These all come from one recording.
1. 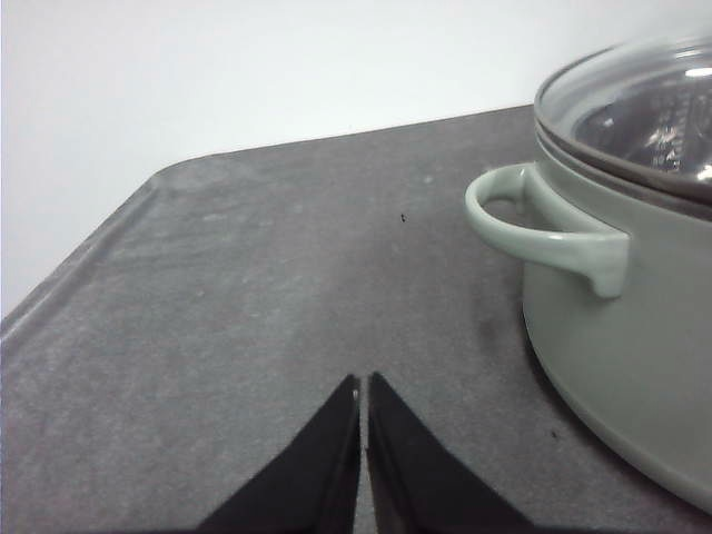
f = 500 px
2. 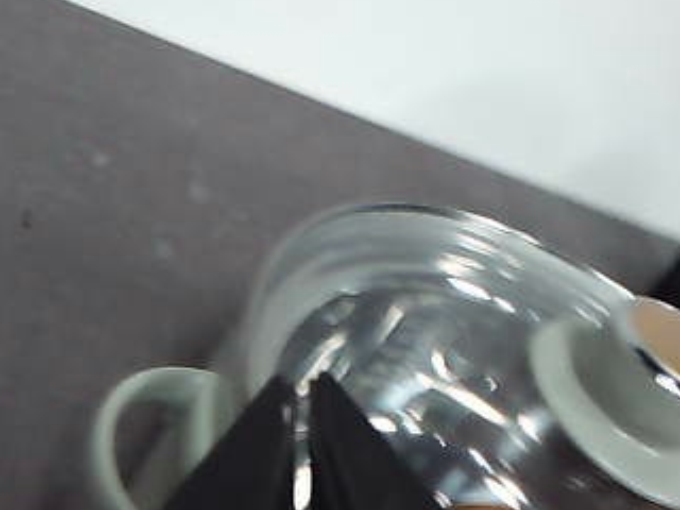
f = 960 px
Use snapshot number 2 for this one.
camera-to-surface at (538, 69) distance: 31 inches
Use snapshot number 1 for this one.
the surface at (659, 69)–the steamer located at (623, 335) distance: 7 inches
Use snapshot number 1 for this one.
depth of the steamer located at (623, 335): 7 inches
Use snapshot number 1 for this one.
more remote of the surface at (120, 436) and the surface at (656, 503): the surface at (120, 436)
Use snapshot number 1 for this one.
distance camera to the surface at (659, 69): 11 inches
